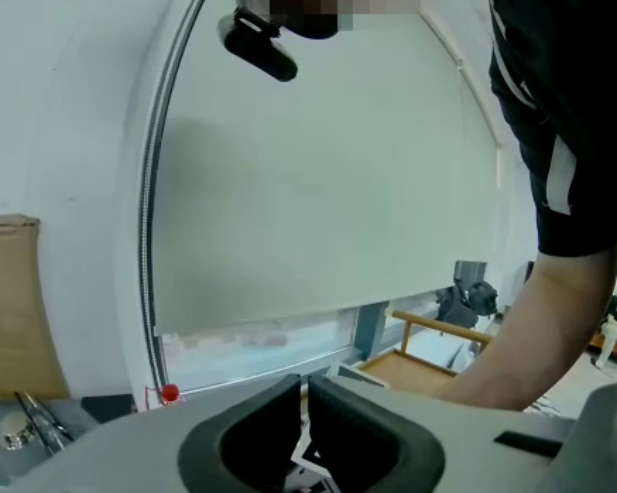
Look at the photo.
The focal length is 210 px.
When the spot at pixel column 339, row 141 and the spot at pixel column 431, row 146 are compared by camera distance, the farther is the spot at pixel column 431, row 146.
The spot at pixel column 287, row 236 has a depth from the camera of 56.2 centimeters.
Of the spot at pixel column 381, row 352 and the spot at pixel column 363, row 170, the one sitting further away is the spot at pixel column 381, row 352.
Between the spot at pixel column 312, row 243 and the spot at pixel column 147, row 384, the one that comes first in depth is the spot at pixel column 147, row 384.
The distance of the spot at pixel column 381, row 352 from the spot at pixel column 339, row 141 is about 107.8 centimeters.
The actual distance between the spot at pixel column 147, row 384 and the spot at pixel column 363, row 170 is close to 83.6 centimeters.
